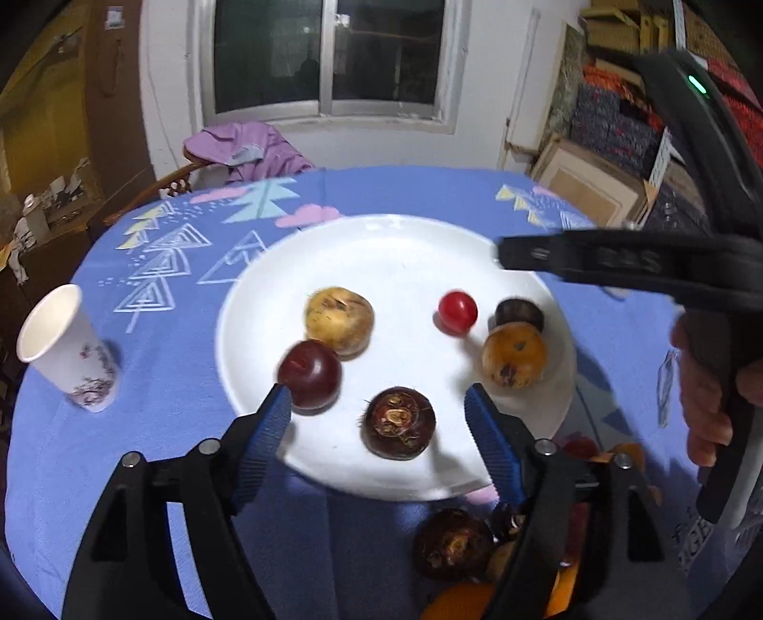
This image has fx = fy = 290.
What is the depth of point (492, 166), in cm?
129.6
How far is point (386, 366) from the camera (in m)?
0.195
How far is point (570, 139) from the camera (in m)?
1.050
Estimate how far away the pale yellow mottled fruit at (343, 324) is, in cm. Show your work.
Physical size: about 4.5 cm
Edge pixels: (305, 305), (370, 337)
Size in the image = sqrt((370 - 305)^2 + (337 - 305)^2) = 72 px
Depth = focal length * physical size / size in the image = 290 * 4.5 / 72 = 18.1 cm
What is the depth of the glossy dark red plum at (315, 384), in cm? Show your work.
Physical size: about 3.8 cm
Edge pixels: (294, 345), (328, 407)
Size in the image = sqrt((328 - 294)^2 + (407 - 345)^2) = 71 px
Depth = focal length * physical size / size in the image = 290 * 3.8 / 71 = 15.5 cm
